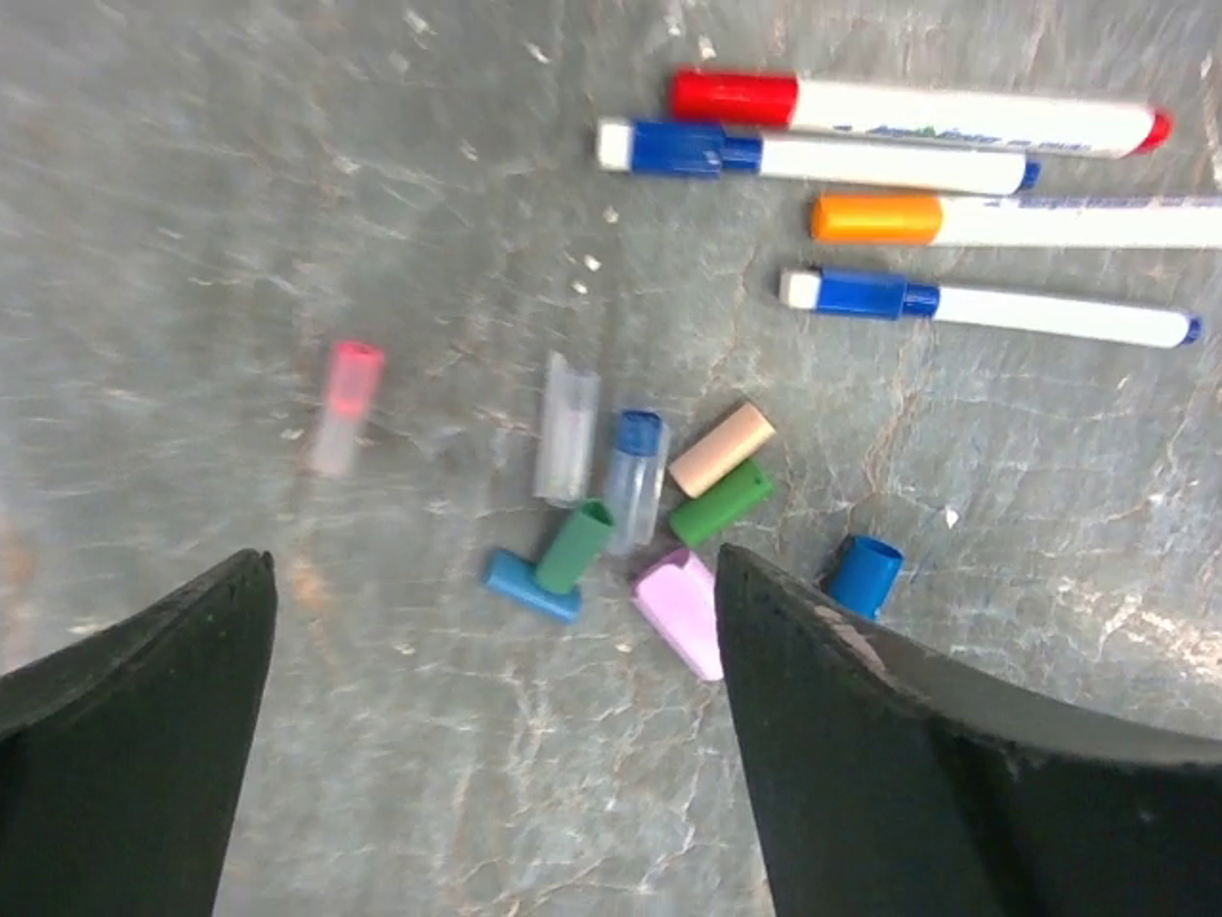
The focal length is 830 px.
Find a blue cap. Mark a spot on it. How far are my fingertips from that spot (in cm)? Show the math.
Where the fingertips would meet: at (492, 564), depth ≈ 14.9 cm
Blue cap: at (510, 572), depth ≈ 25.4 cm
Forward = object depth − fingertip depth = 25.4 − 14.9 = 10.5 cm
Right of the fingertips ≈ 0.4 cm
Down from the fingertips ≈ 1.6 cm
Distance = √(forward² + right² + down²) = √(10.5² + 0.4² + 1.6²) = 10.6 cm
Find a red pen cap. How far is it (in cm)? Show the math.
Position in the image: (730, 96)
Edge pixels: (669, 95), (794, 100)
Size in pixels = √((794 − 669)² + (100 − 95)²) = 125 px
Actual size ≈ 3.1 cm
Depth = focal length × actual size / size in pixels = 830 × 3.1 / 125 = 20.6 cm
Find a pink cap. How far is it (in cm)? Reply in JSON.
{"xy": [673, 591], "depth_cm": 24.2}
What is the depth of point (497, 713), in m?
0.28
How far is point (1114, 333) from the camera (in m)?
0.22
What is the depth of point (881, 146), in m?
0.21
